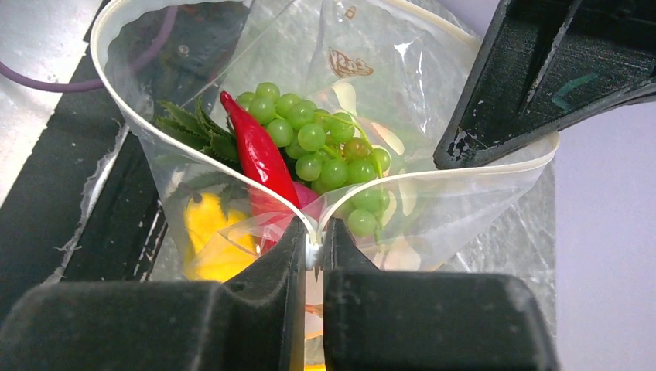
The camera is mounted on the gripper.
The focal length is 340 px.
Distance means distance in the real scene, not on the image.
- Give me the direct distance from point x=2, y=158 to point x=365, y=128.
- The segment joining point x=2, y=158 and point x=365, y=128 has a length of 0.288 m.
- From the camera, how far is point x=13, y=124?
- The camera is separated from point x=13, y=124 by 0.272 m.
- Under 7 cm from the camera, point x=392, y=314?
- Yes
